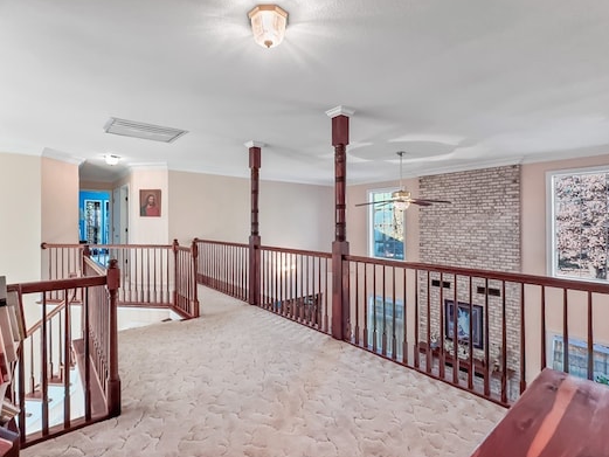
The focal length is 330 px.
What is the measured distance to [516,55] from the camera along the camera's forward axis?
240 centimetres

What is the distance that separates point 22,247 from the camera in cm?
496

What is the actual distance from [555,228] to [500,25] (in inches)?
210

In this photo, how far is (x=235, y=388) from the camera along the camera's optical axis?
99.4 inches

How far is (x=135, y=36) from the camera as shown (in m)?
1.96

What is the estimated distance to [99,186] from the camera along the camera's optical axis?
8285 millimetres

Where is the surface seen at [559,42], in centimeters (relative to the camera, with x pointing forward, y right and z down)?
(224, 165, -122)

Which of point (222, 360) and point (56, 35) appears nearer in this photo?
point (56, 35)

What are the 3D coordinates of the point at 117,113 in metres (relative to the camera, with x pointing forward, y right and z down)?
(3.43, -2.06, -1.26)

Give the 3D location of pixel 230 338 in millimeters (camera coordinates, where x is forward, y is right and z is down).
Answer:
(3570, -807, 1172)

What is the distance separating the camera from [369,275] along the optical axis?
8648mm

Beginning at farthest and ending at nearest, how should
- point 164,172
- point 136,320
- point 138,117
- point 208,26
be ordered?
point 164,172 > point 136,320 > point 138,117 > point 208,26

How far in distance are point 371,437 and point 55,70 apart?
11.0 feet

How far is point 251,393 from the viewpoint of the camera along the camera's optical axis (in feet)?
8.08

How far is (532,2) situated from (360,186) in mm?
7686

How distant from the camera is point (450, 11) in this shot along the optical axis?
1848 millimetres

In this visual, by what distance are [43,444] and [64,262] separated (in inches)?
180

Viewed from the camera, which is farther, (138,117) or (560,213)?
(560,213)

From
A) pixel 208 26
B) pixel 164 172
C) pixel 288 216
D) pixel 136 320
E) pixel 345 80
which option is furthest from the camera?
pixel 288 216

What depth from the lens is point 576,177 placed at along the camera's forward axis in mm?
5969

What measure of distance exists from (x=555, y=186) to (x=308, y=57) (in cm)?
583

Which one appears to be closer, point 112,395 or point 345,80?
point 112,395

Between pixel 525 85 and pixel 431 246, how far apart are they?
5146 millimetres
